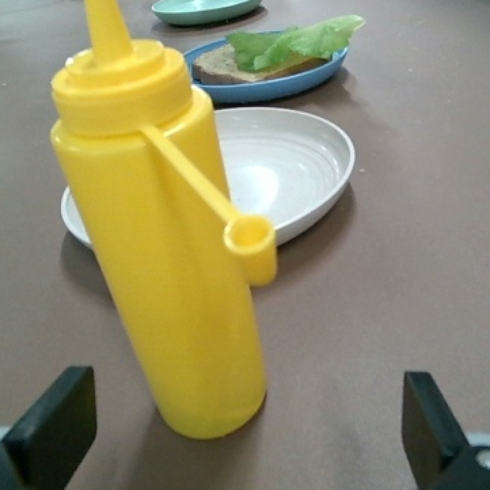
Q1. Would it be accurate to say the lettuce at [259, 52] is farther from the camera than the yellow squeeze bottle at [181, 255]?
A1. yes

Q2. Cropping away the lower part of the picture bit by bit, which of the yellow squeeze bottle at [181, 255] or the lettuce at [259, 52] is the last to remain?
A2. the lettuce

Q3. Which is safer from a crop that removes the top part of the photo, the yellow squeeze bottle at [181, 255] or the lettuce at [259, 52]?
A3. the yellow squeeze bottle

